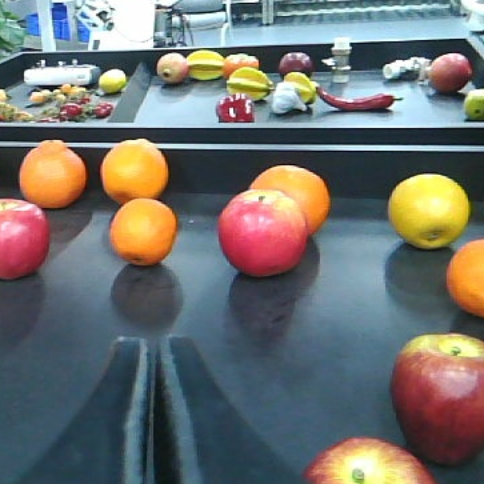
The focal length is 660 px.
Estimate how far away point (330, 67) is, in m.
1.586
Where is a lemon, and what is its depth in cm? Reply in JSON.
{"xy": [427, 206], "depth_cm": 71.5}
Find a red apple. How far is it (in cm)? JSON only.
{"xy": [7, 230], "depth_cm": 71.1}
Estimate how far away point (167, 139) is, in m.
1.052
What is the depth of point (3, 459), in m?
0.489
